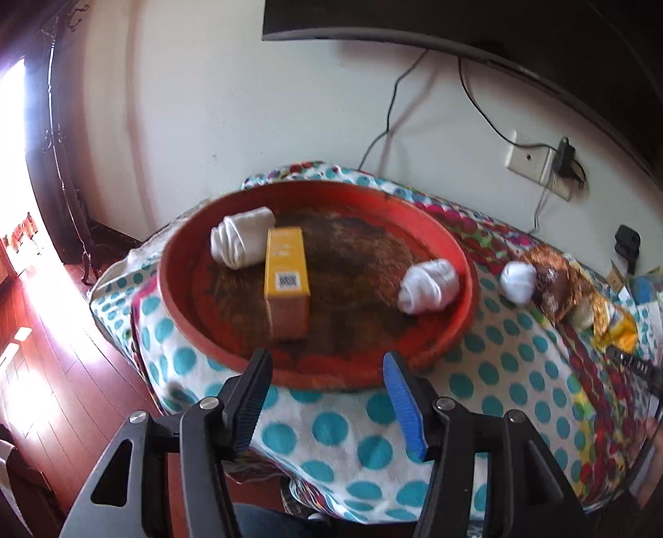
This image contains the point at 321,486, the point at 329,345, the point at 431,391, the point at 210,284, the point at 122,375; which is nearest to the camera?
the point at 431,391

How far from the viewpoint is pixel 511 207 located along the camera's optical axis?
0.42 m

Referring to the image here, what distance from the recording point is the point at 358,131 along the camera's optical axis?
1.523ft

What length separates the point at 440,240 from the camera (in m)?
0.29

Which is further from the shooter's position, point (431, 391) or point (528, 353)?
point (528, 353)

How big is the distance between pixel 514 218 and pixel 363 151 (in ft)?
1.19

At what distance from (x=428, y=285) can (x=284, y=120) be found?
52.0 centimetres

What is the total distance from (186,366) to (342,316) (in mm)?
139

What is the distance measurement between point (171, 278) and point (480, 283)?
13.33 inches

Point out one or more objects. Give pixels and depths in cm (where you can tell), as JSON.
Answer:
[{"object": "round red tray", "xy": [464, 265], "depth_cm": 24.1}, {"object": "yellow carton", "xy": [286, 282], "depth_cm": 17.5}, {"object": "brown snack bag", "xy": [551, 286]}, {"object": "rolled white sock", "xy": [240, 242], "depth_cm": 23.0}]

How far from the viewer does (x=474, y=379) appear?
7.10 inches

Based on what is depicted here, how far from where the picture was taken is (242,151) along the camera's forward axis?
59.4 cm

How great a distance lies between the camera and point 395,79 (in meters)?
0.36

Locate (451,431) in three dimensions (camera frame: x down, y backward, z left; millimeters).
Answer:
(44, -60, -37)

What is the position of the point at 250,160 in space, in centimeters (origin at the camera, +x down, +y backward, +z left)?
(-33.7, -60.3, 20.6)

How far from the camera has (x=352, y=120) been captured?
0.45 metres

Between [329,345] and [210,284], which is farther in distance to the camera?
[210,284]

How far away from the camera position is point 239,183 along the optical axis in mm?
663
